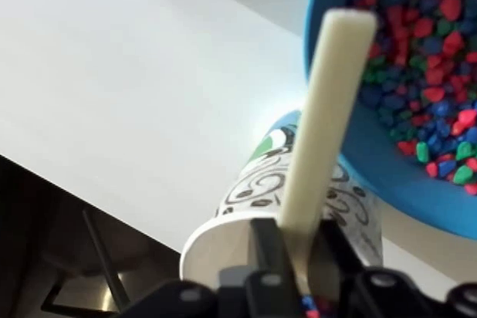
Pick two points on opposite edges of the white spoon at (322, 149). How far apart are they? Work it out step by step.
Real size ≈ 1.2 cm
Edge pixels: (294, 143), (339, 154)
Size in pixels = √((339 - 294)² + (154 - 143)²) = 46 px
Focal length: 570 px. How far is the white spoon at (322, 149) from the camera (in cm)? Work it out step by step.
Depth = focal length × real size / size in pixels = 570 × 1.2 / 46 = 14.9 cm
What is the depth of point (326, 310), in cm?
14.9
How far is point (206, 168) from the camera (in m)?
0.355
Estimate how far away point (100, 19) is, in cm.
31.2
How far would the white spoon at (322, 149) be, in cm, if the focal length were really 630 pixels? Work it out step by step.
Depth = focal length × real size / size in pixels = 630 × 1.2 / 46 = 16.4 cm
